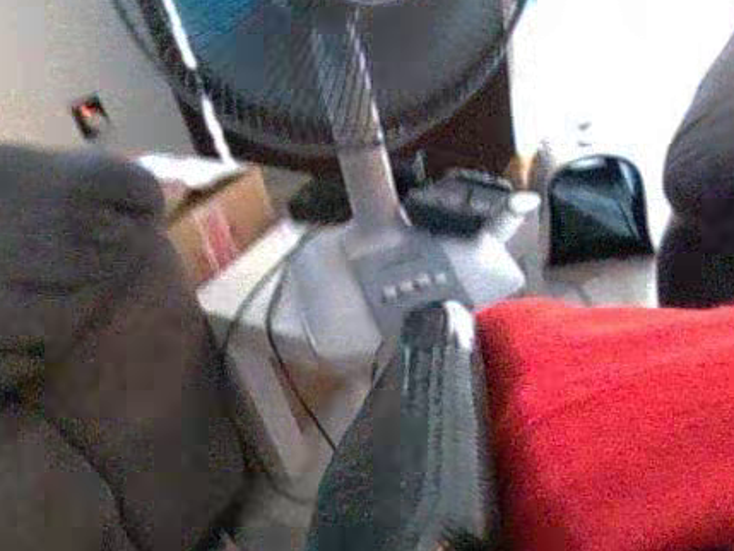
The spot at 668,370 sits 6.3 cm from the camera.
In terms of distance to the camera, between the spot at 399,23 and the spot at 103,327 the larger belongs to the spot at 103,327.
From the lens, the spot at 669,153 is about 54.5 cm away.
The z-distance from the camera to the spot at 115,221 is 66.0 cm.
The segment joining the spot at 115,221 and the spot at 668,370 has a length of 65.2 cm.
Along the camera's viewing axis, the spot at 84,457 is 66.4 cm out.
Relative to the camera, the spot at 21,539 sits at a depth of 60.9 cm.
